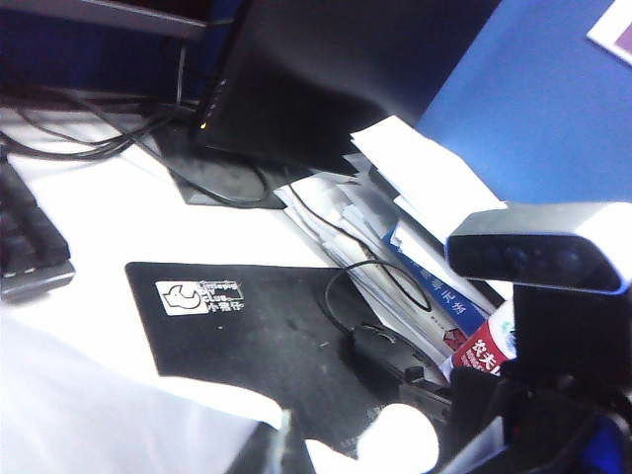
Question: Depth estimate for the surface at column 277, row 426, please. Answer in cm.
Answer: around 8.9 centimeters

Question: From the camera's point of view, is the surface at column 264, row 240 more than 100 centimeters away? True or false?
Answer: false

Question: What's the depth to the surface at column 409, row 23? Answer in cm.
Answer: around 51.0 centimeters

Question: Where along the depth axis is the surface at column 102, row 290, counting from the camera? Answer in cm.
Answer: around 31.5 centimeters

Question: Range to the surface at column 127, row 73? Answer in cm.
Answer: around 53.4 centimeters

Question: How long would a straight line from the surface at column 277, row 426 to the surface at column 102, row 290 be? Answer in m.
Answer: around 0.270 meters

